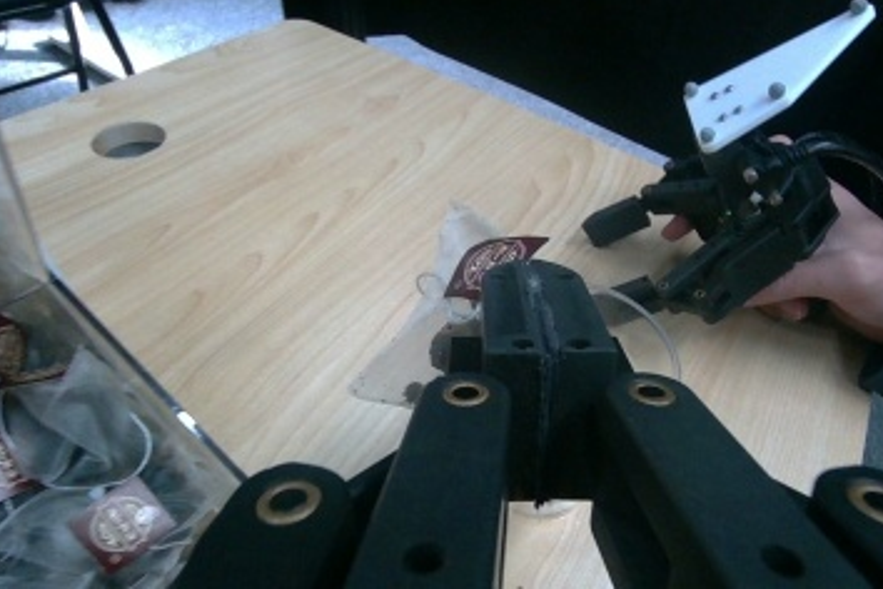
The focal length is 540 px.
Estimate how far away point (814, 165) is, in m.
0.273
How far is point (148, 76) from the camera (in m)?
0.464
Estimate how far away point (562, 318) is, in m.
0.092
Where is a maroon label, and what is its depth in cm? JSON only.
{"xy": [125, 520], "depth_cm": 15.9}
